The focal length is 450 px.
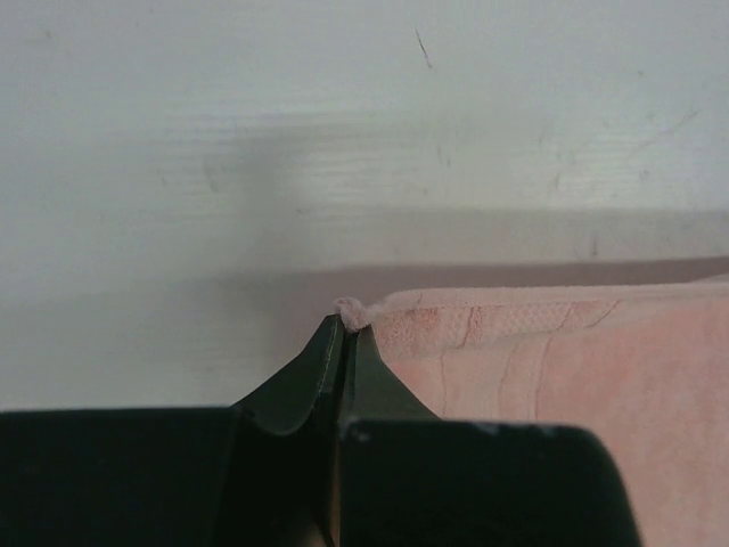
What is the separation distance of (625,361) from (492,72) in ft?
0.525

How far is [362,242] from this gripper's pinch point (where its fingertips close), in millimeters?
69

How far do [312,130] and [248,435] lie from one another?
0.571 ft

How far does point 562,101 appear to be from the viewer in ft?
0.702

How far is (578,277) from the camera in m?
0.236

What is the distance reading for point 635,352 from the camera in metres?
0.230

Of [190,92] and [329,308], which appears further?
[329,308]

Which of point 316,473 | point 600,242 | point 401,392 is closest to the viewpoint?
point 316,473

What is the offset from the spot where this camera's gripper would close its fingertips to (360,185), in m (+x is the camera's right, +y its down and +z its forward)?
(0.004, -0.059, 0.054)

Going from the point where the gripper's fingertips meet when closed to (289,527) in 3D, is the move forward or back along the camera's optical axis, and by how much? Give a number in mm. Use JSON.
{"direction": "back", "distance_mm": 90}

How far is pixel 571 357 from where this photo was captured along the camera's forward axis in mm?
225

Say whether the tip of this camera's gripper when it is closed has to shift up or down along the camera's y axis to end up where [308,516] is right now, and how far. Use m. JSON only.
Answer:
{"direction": "down", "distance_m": 0.019}

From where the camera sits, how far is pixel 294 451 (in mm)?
45

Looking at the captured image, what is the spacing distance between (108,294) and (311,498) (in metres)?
0.167

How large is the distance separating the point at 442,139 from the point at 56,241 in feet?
0.564

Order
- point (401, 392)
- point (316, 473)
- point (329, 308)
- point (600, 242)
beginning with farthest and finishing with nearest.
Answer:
1. point (600, 242)
2. point (329, 308)
3. point (401, 392)
4. point (316, 473)

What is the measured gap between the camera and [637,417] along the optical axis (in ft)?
0.775

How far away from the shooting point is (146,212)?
0.188 metres

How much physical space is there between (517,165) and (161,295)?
0.578ft

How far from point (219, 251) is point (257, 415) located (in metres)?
0.138

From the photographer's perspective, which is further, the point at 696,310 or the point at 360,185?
the point at 696,310

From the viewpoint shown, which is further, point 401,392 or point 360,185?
point 360,185

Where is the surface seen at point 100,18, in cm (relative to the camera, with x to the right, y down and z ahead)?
(-10.0, -10.0, 17.0)

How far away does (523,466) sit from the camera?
31mm

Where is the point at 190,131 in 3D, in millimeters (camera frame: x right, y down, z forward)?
(-71, -61, 184)

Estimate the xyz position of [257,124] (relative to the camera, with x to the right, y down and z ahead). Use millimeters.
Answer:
(-44, -65, 189)

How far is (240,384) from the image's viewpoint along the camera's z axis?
21.2 cm
